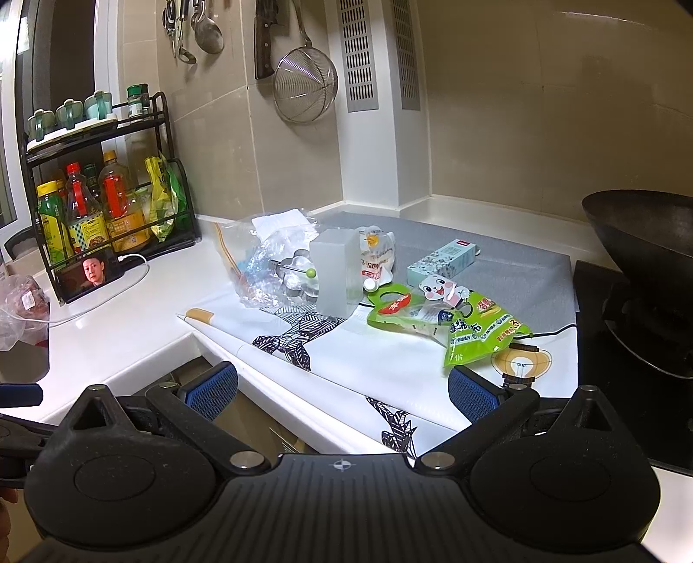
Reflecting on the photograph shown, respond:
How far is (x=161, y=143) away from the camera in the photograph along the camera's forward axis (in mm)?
769

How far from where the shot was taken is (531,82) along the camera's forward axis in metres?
0.483

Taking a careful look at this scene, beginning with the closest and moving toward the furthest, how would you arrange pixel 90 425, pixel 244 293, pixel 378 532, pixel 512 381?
pixel 378 532 < pixel 90 425 < pixel 512 381 < pixel 244 293

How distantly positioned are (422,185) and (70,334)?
0.811 m

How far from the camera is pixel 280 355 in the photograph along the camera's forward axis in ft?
1.072

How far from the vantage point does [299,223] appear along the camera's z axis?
0.522 metres

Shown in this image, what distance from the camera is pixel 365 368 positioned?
30.1 cm

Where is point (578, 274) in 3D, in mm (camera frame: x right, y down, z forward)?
(394, -20, 437)

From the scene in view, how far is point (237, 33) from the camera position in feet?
1.433

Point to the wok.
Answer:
(645,260)

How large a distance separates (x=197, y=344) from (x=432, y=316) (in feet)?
1.010

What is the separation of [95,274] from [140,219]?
17.8 centimetres

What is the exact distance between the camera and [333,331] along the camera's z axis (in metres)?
0.366

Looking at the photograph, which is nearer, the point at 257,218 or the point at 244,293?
the point at 244,293

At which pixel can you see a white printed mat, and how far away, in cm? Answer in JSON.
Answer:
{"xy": [390, 368], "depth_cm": 30.0}

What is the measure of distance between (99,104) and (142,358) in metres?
0.637

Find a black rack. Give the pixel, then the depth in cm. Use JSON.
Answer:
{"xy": [108, 195], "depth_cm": 59.0}

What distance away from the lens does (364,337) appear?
35.2cm

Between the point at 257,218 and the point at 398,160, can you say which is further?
the point at 398,160

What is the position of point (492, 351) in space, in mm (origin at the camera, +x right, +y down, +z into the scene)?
(143, 62, 283)
